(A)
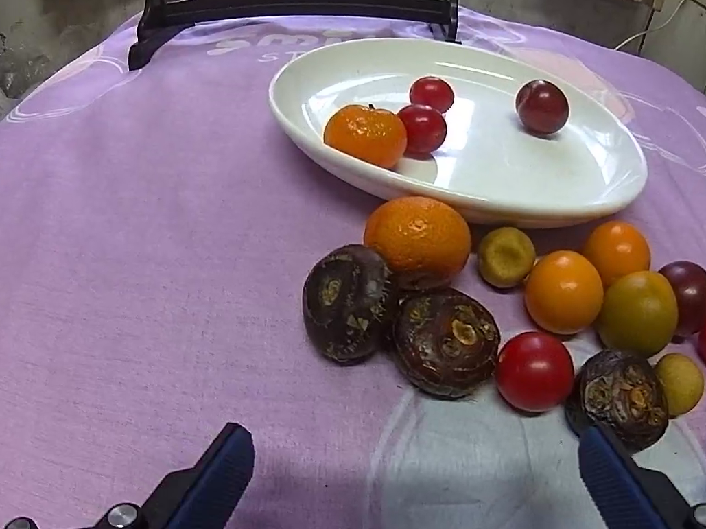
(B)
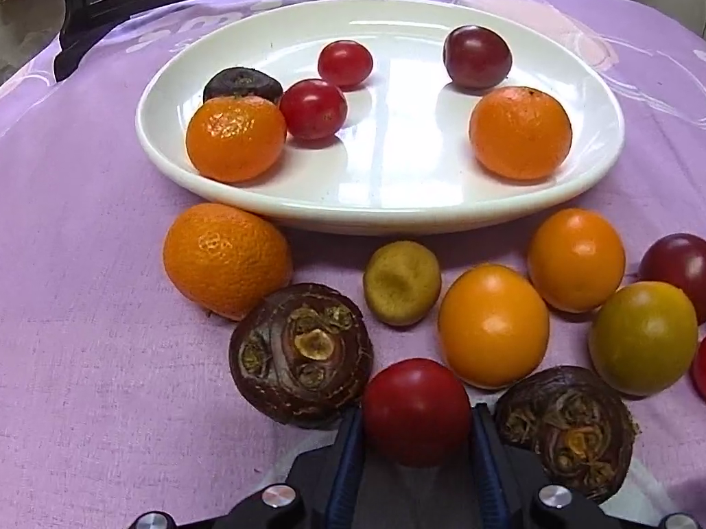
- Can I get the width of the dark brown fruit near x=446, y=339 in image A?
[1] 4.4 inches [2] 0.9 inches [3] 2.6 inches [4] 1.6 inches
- [4] 1.6 inches
